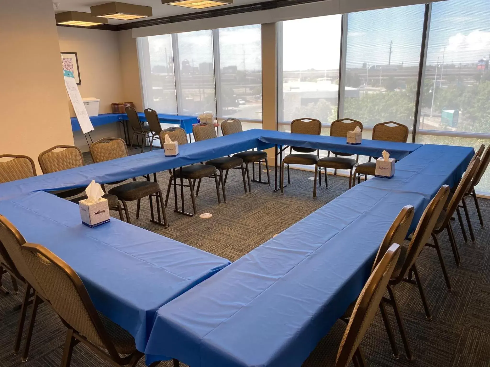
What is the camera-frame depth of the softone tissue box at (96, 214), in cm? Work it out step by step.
Edge pixels: (79, 212), (109, 212)
Real size parallel to the image plane ~ 17.5 cm
Size in pixels = 109 - 79 = 30 px
Focal length ~ 370 px
Depth = focal length * real size / size in pixels = 370 * 17.5 / 30 = 215.8 cm
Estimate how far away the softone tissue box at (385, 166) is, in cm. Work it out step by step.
Edge pixels: (375, 168), (394, 168)
Real size parallel to the image plane ~ 16.0 cm
Size in pixels = 394 - 375 = 19 px
Depth = focal length * real size / size in pixels = 370 * 16.0 / 19 = 311.6 cm
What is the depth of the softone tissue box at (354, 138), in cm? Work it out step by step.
Edge pixels: (346, 138), (361, 138)
Real size parallel to the image plane ~ 17.5 cm
Size in pixels = 361 - 346 = 15 px
Depth = focal length * real size / size in pixels = 370 * 17.5 / 15 = 431.7 cm
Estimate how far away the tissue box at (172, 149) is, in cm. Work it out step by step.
Edge pixels: (163, 148), (178, 148)
Real size parallel to the image plane ~ 15.6 cm
Size in pixels = 178 - 163 = 15 px
Depth = focal length * real size / size in pixels = 370 * 15.6 / 15 = 384.8 cm
